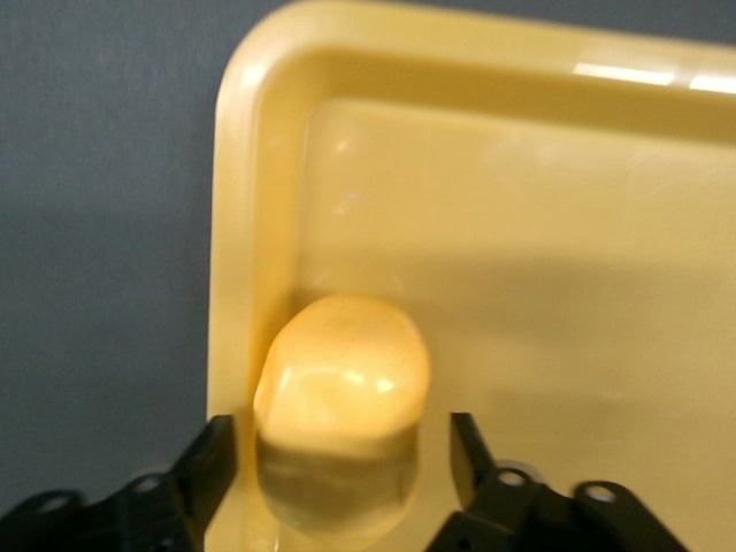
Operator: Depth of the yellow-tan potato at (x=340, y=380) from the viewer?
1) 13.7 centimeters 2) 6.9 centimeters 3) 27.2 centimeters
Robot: 1
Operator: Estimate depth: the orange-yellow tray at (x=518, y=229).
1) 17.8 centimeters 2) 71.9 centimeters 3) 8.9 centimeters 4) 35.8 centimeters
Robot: 1
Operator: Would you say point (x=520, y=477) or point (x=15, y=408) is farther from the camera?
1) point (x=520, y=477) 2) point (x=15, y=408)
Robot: 2
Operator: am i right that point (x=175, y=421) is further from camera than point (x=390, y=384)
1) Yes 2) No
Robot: 1
